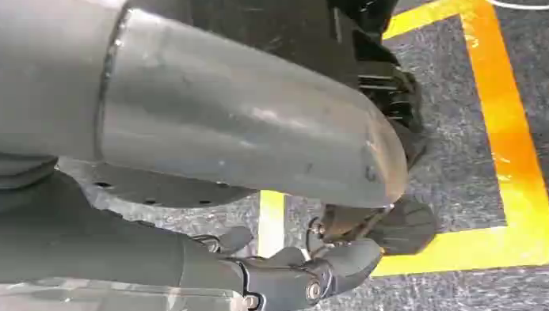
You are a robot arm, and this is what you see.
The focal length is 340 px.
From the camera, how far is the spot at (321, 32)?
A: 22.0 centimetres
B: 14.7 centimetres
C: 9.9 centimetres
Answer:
A
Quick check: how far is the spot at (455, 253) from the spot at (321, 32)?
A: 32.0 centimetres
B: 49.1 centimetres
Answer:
B
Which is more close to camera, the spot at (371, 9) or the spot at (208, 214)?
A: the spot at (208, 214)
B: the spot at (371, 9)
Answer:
B
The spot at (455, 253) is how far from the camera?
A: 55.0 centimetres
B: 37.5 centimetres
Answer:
A
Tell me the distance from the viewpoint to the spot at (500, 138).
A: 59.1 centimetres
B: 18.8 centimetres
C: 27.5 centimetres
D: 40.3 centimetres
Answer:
A
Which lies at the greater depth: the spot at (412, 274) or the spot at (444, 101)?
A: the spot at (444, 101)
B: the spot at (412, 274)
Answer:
A
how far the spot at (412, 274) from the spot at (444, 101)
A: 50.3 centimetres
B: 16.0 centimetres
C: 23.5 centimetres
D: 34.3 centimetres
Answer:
D
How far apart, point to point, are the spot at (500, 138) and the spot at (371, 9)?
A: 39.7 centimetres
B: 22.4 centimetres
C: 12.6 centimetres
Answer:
A
